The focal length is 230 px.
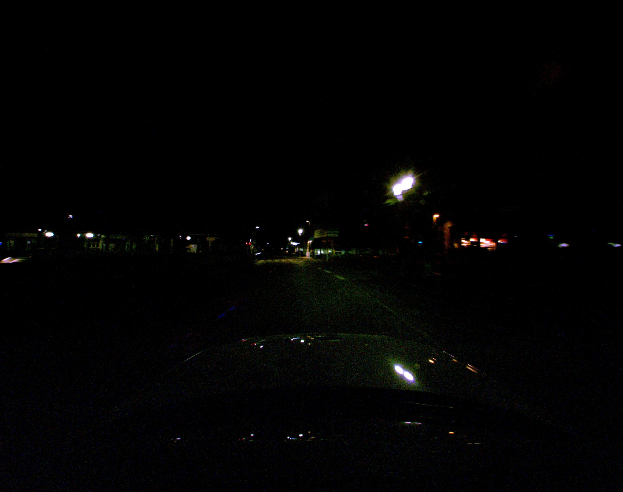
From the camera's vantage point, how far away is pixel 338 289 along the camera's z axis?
26.5 ft

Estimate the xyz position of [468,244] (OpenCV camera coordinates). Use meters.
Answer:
(23.93, -0.05, 36.51)

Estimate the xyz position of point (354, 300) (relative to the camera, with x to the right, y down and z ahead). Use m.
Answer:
(1.06, 1.51, 6.34)

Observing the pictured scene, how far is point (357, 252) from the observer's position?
3392cm

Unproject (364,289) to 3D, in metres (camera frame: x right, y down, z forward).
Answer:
(1.64, 1.50, 7.86)

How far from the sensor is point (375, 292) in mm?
7411

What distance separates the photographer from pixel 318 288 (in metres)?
8.34

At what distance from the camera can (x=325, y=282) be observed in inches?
380

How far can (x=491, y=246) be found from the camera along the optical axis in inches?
1477

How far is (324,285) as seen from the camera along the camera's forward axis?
29.8 ft

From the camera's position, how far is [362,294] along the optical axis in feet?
23.5

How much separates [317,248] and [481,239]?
25.3m

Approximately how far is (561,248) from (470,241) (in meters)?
29.0

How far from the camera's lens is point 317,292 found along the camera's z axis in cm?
765
